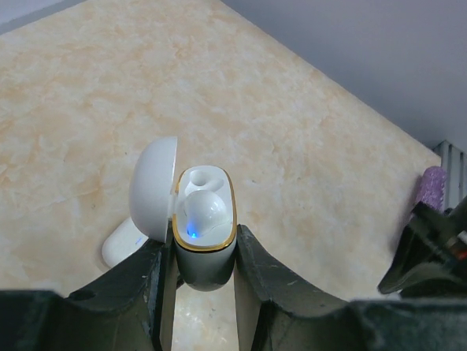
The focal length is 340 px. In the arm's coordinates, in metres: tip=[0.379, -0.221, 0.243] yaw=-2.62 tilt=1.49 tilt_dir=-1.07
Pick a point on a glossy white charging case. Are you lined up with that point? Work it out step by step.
Glossy white charging case: pixel (197, 207)
Where the gripper would land if lowered straight down: (203, 233)
Gap right in the picture ≈ -0.013 m
Gap up in the picture ≈ -0.009 m, ignoring height (the point only appears above the landing spot because of the viewpoint)
Picture right, in the arm's axes = (cos(yaw), sin(yaw)) = (cos(-2.62), sin(-2.62)) = (-0.867, -0.498)
Picture up, in the arm's axes = (-sin(yaw), cos(yaw)) = (0.498, -0.867)
Move = gap right × picture right + gap up × picture up = -0.013 × (-0.867, -0.498) + (-0.009) × (0.498, -0.867) = (0.007, 0.014) m
Goal = tip + move = (0.379, -0.221) + (0.007, 0.014) = (0.386, -0.207) m
Distance to move = √(0.007² + 0.014²) = 0.016 m
Lined up (within 0.02 m)? 0.016 < 0.02, so yes
